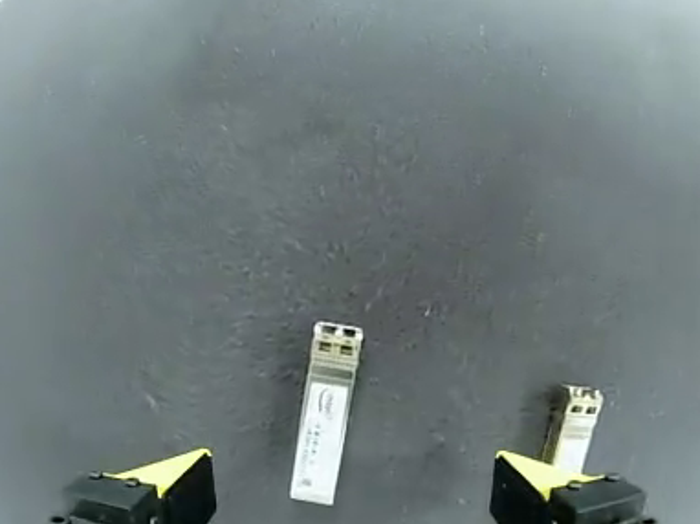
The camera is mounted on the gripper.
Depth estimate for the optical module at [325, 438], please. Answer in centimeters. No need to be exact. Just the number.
11
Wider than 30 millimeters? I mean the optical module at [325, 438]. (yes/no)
No.
